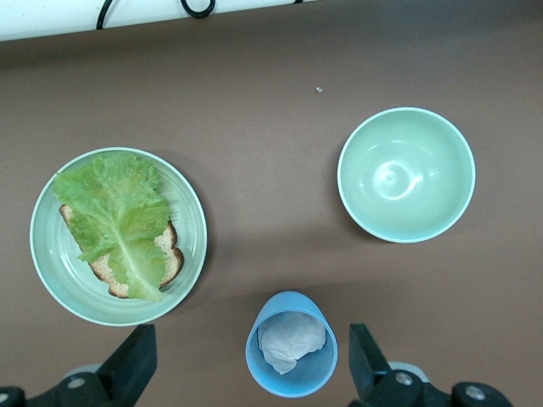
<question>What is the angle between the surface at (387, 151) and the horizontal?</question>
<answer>23°.</answer>
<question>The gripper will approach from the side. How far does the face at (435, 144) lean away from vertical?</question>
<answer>39°.</answer>
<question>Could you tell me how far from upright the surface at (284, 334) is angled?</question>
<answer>84°.</answer>
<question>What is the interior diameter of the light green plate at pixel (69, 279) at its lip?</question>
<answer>0.191 m.</answer>
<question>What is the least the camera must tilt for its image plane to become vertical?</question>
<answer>88°.</answer>
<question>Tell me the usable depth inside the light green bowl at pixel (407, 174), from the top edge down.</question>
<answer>0.041 m.</answer>
